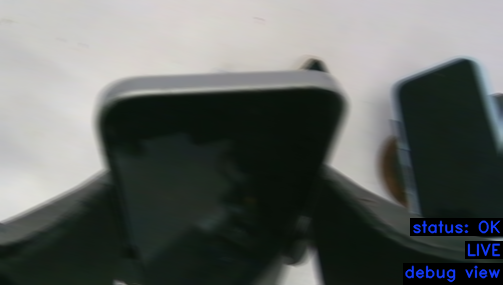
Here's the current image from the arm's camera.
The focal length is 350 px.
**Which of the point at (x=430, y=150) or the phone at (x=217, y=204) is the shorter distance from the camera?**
the phone at (x=217, y=204)

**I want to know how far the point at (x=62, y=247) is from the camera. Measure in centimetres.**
~7.7 centimeters

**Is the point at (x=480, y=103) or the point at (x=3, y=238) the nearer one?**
the point at (x=3, y=238)

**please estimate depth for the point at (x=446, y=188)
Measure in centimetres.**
~29.7 centimeters

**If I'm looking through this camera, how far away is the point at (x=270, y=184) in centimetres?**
~12.2 centimeters

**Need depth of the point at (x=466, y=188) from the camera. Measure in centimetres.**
~28.7 centimeters

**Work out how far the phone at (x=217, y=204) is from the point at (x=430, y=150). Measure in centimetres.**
~25.2 centimeters

